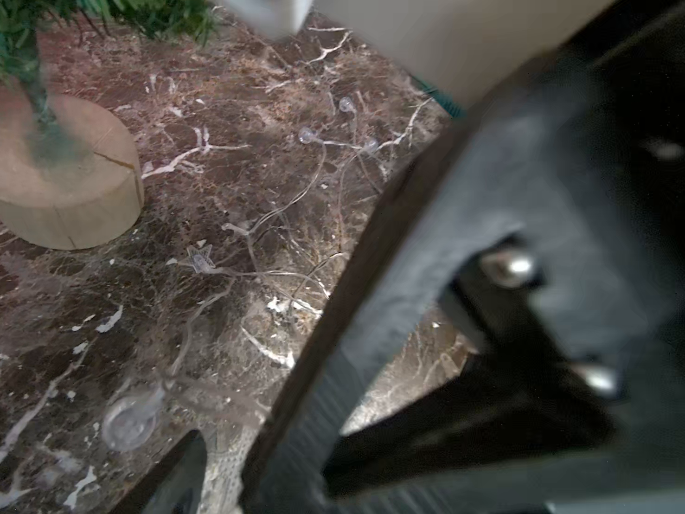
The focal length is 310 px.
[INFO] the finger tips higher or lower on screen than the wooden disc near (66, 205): Lower.
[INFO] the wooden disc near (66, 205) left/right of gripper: Left.
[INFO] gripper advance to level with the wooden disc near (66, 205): 129 mm.
